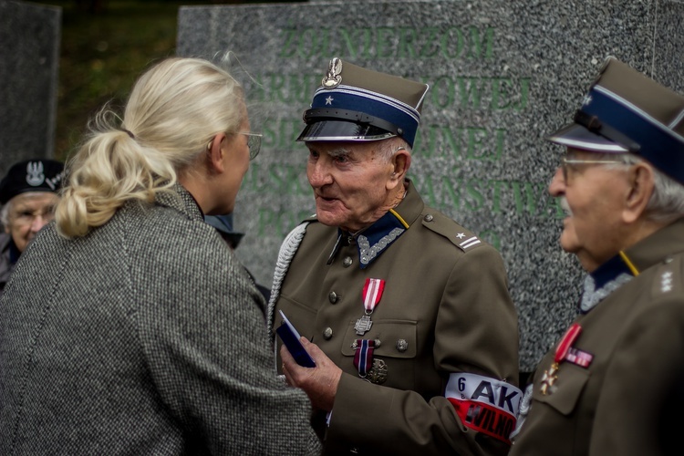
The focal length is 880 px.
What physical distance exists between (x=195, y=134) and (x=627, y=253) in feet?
3.47

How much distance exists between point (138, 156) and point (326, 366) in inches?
35.6

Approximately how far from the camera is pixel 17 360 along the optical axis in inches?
82.4

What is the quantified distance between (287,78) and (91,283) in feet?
9.70

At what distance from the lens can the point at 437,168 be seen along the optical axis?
4.34 metres

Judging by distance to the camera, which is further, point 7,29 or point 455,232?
point 7,29

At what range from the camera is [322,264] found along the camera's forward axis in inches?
124

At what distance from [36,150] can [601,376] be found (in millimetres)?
5660

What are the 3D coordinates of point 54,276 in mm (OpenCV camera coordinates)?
(-684, 116, 2090)

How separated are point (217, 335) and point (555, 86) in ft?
8.38

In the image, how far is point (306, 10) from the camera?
473cm

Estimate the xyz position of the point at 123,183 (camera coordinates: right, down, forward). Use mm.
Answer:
(-517, -105, 2082)

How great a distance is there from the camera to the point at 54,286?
2.08 meters

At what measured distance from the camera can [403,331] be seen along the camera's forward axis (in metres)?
2.72

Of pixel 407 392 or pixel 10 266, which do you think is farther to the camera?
pixel 10 266

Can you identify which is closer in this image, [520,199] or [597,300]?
[597,300]

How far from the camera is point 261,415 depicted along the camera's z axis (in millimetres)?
2020

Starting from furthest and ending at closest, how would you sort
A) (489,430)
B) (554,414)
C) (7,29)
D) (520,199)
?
(7,29) → (520,199) → (489,430) → (554,414)

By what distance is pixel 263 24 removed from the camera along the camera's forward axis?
489 centimetres

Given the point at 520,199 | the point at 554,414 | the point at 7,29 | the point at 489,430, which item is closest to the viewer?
the point at 554,414

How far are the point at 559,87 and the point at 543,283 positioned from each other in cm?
90

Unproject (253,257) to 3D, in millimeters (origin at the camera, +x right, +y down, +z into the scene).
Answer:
(-484, 163, 4836)

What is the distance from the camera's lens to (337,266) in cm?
304
